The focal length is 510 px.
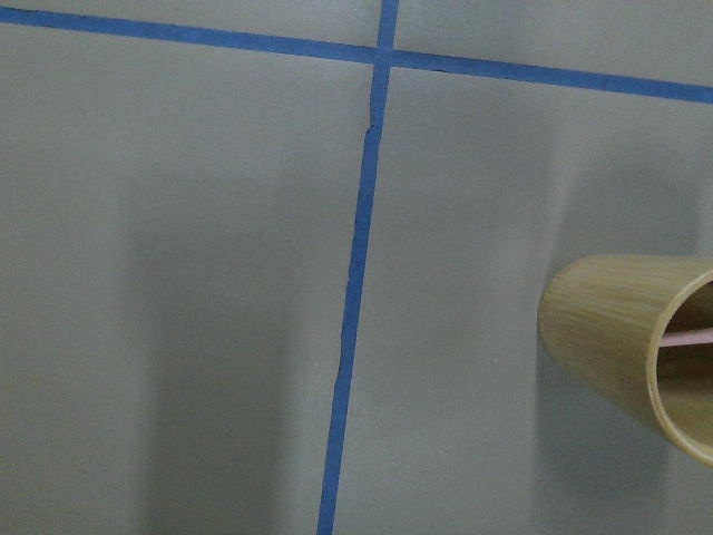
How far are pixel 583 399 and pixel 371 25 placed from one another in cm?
27.0

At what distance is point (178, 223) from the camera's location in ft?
1.065

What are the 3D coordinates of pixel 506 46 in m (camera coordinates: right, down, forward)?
(0.091, -0.135, 0.317)

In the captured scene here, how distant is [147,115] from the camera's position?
12.66 inches

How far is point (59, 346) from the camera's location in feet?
1.080

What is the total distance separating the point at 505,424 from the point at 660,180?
18.1cm

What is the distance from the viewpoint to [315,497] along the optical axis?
0.332 metres

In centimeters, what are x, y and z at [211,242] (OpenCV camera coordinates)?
(-9.3, -1.5, 32.5)

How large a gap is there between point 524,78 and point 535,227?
0.303ft

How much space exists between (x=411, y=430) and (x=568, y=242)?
15.5cm

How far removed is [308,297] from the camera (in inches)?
12.84

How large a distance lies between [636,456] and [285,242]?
262mm

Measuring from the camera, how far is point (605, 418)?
1.075ft

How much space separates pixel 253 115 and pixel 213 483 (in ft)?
0.774

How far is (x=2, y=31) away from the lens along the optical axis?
0.320 m

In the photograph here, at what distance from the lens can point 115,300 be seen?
327 mm

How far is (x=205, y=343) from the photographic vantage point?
1.077 feet

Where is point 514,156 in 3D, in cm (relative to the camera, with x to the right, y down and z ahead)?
(9.7, -6.8, 32.0)
